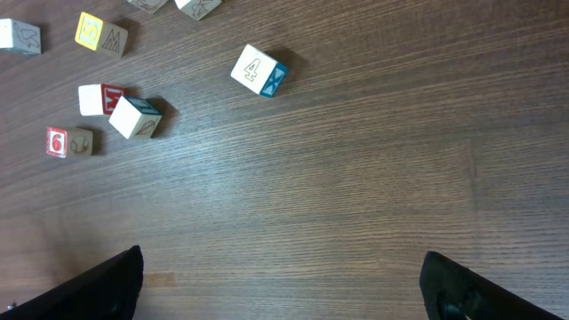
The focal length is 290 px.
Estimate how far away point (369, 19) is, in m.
0.230
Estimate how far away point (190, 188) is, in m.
0.293
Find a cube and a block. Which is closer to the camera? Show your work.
Cube: at (20, 40), depth ≈ 31.9 cm
Block: at (260, 72), depth ≈ 22.9 cm
Comparison: 22.9 < 31.9
Answer: block
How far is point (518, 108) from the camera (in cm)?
20.5
